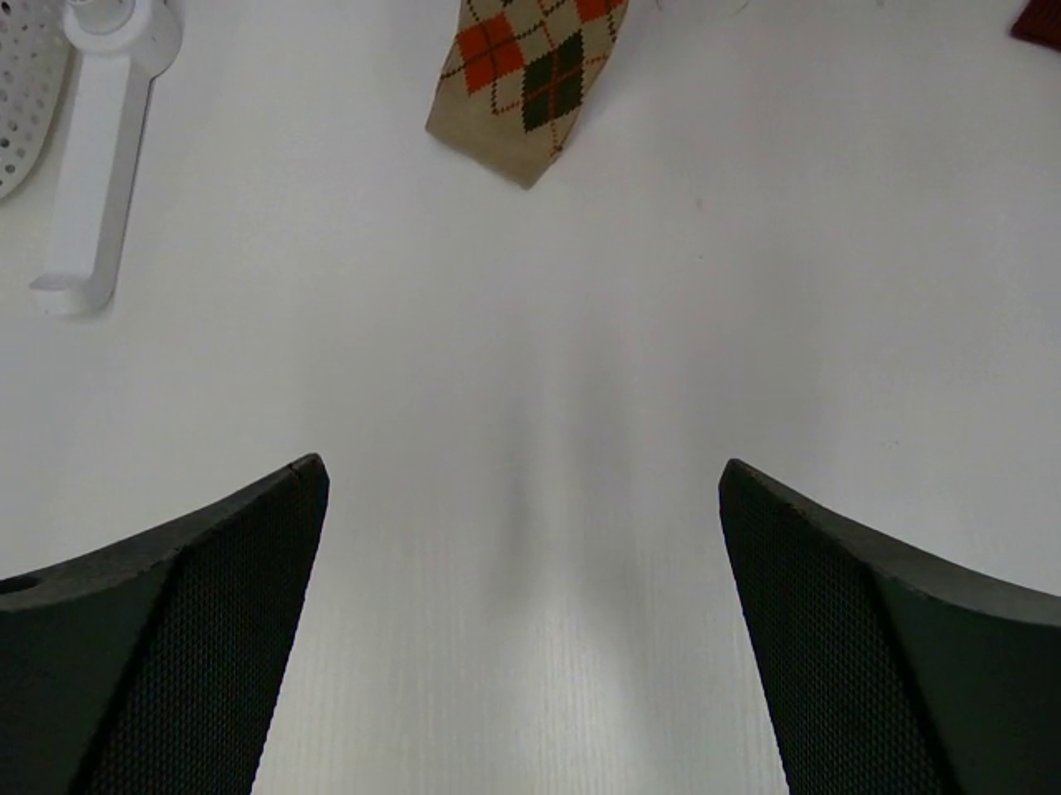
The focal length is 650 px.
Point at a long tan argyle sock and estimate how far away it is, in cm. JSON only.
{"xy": [524, 62], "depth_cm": 31.9}
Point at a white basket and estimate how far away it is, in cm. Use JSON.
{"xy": [35, 48], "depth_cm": 37.6}
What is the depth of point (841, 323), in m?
0.301
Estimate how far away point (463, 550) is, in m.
0.306
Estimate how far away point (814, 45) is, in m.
0.335
